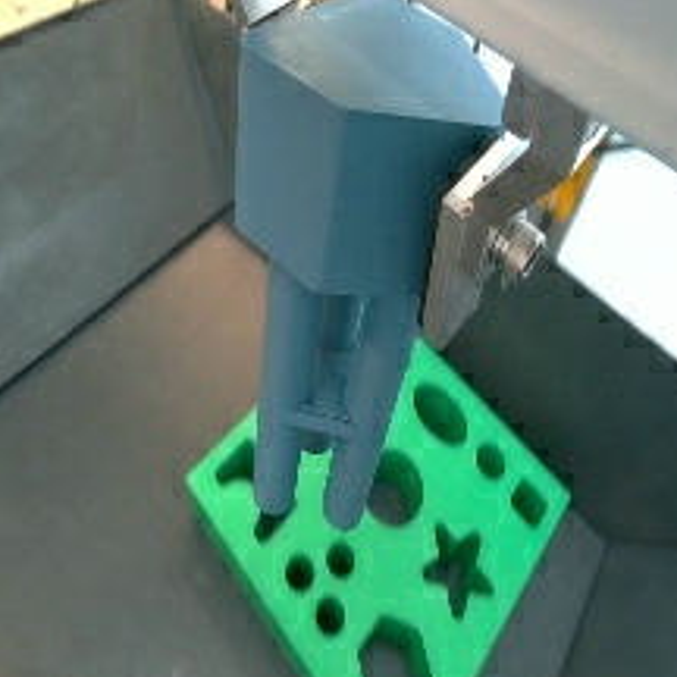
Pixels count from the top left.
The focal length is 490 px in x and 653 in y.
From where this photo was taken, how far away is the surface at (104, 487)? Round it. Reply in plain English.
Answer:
In camera coordinates, the surface at (104, 487) has a depth of 43 cm.
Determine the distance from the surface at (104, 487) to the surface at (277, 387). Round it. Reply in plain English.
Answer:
From the surface at (104, 487) to the surface at (277, 387) it is 32 cm.
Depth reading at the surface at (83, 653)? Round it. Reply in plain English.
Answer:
The camera sees the surface at (83, 653) at a depth of 37 cm.
